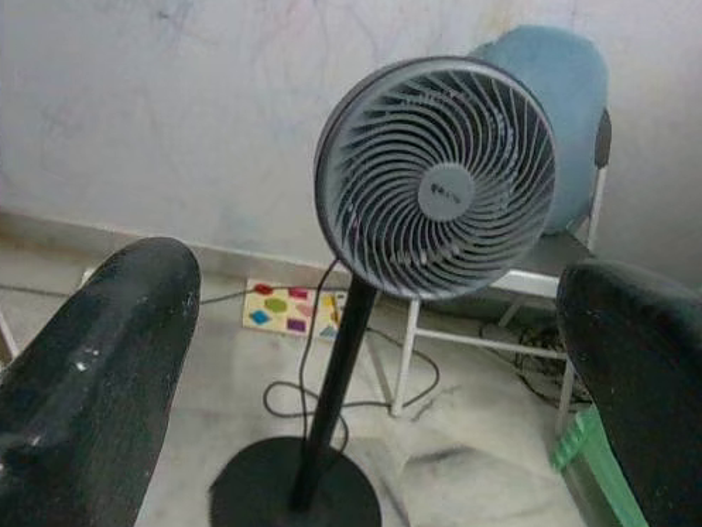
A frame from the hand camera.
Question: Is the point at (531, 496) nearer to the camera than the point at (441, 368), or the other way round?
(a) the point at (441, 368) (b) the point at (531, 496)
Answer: b

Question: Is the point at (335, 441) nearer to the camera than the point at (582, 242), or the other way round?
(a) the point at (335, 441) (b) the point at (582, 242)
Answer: a

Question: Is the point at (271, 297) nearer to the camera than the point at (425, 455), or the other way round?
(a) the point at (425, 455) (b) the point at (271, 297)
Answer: a

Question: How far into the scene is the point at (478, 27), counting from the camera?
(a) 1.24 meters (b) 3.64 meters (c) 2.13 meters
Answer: a

